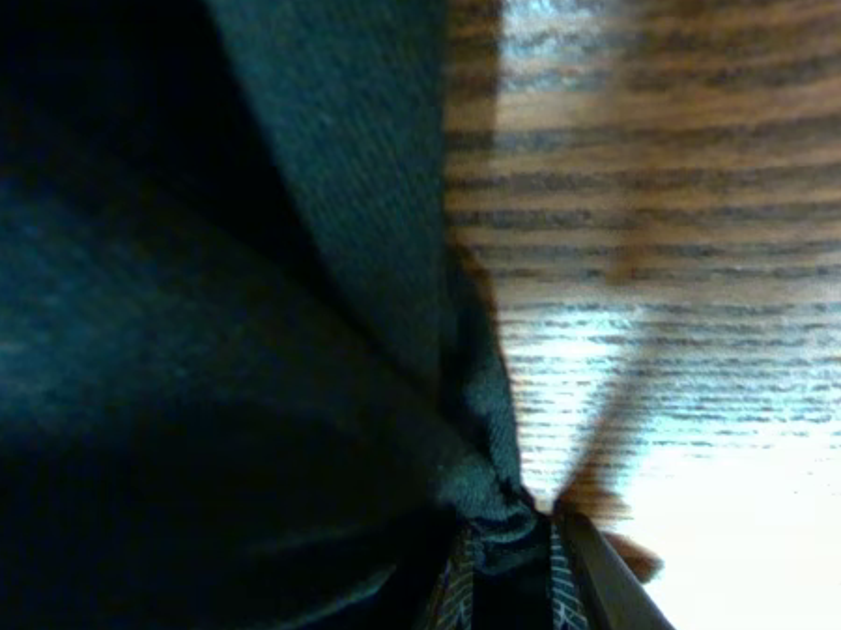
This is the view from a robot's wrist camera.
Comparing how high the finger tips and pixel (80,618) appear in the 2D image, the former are higher.
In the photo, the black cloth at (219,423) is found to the left of the gripper.
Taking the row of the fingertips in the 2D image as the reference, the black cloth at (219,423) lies above it.
